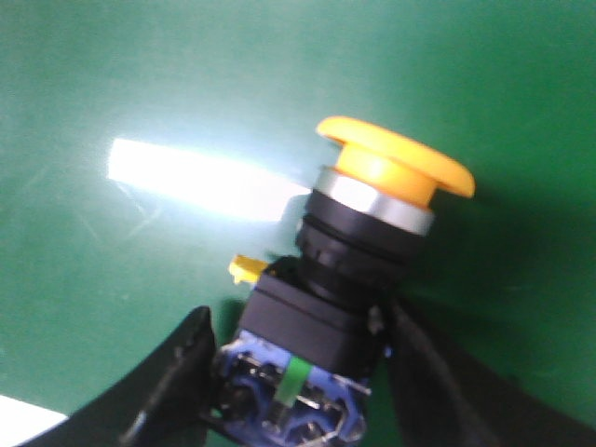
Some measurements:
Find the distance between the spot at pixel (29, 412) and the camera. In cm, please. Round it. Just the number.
13
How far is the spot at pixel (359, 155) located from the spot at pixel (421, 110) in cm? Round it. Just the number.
3
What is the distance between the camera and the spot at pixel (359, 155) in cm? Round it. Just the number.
10
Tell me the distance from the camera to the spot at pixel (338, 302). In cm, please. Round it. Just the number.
10
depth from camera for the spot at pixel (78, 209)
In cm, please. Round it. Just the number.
13
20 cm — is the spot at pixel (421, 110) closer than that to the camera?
Yes
